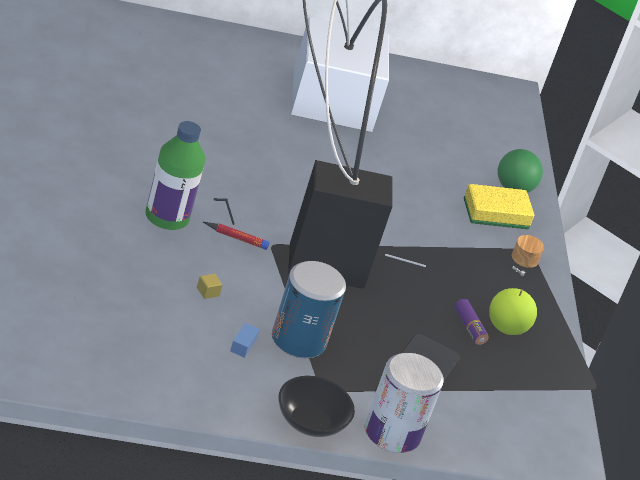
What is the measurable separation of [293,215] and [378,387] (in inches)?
16.47

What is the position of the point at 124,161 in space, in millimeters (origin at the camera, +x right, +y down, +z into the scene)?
(-274, -110, 2900)

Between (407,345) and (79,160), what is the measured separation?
0.535 m

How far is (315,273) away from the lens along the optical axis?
2638 millimetres

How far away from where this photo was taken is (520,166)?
3.024m

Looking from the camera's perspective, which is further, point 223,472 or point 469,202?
point 223,472

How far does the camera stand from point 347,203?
272.0 cm

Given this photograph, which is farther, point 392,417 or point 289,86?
point 289,86

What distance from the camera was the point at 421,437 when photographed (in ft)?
8.489

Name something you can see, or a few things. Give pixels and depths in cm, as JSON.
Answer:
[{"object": "battery", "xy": [471, 322], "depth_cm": 278.5}, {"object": "bowl", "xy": [315, 406], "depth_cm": 260.6}]

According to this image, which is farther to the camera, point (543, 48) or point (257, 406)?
point (543, 48)

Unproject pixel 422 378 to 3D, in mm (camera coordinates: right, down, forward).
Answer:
(126, 170, 2534)

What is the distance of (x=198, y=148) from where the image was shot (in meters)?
2.752

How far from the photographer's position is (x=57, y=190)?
2815 mm

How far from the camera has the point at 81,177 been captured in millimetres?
2849

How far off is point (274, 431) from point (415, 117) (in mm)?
761

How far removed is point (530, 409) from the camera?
2708mm

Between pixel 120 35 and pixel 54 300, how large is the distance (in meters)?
0.625
